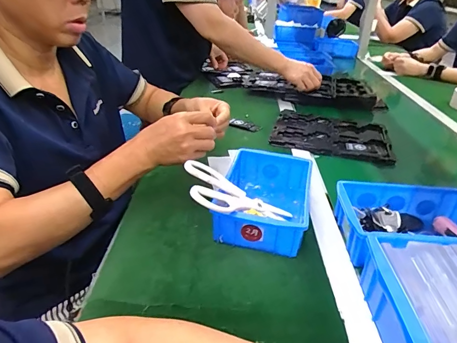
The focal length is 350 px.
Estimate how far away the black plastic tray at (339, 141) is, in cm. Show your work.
Opposite edges: (273, 127), (392, 148)
Physical size ≈ 29.6 cm
Size in the image = √((392 - 273)² + (148 - 127)²) = 121 px
Depth = focal length · physical size / size in the image = 350 · 29.6 / 121 = 85.6 cm
